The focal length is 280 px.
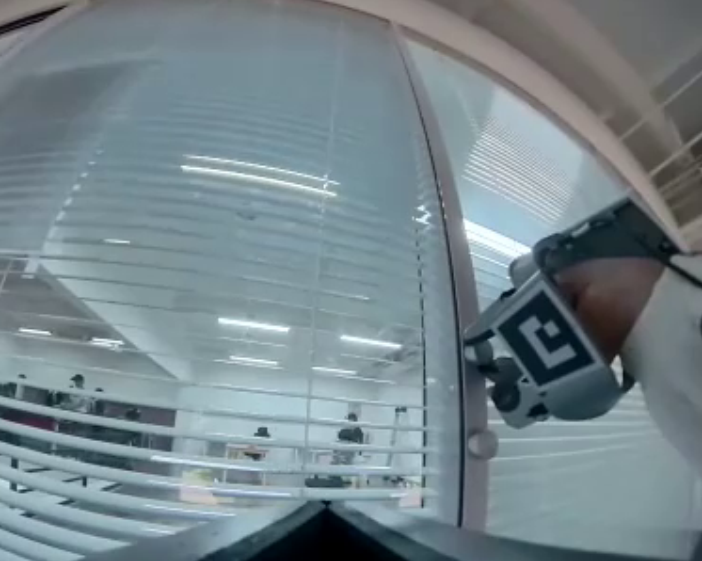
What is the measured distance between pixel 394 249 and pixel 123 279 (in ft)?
0.99

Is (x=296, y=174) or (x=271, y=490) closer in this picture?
(x=271, y=490)

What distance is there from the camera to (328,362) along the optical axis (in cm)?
26.2

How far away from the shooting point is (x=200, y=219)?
0.29 m

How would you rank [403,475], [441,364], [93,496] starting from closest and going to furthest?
1. [93,496]
2. [403,475]
3. [441,364]

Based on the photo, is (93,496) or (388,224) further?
(388,224)

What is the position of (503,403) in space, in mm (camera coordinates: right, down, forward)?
(119, 88, 191)

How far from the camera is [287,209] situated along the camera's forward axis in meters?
0.33

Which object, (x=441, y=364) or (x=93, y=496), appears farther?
(x=441, y=364)

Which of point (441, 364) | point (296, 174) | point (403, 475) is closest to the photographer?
point (403, 475)

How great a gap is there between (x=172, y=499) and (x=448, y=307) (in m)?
0.34

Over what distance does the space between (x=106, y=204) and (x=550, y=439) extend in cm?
63.7

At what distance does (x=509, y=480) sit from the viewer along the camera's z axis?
0.871 ft

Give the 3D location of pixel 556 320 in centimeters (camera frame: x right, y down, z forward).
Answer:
(10.8, 1.6, 13.4)

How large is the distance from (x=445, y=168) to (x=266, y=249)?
31.4 cm

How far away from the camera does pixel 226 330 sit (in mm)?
245

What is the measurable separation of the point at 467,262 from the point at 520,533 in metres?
0.35

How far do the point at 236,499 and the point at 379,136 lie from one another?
523 mm

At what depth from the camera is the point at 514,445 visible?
29.0 centimetres

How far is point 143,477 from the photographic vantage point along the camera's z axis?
0.16 m

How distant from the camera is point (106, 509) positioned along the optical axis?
0.13 m

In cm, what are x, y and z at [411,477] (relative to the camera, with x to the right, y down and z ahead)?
(6.4, 18.7, 23.1)

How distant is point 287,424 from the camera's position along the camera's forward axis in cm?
22.1
